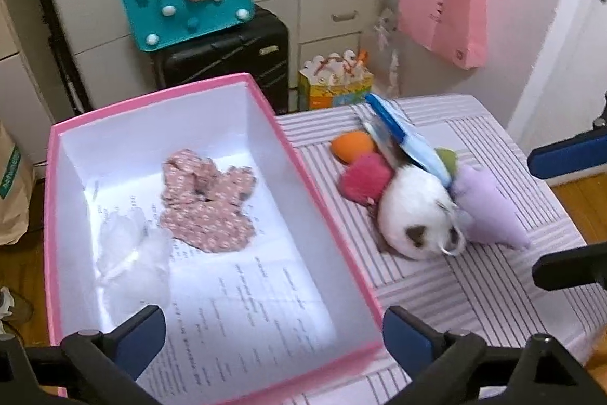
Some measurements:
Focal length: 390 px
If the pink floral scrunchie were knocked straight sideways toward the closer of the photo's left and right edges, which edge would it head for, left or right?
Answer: Left
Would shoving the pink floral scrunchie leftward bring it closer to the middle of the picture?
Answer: No
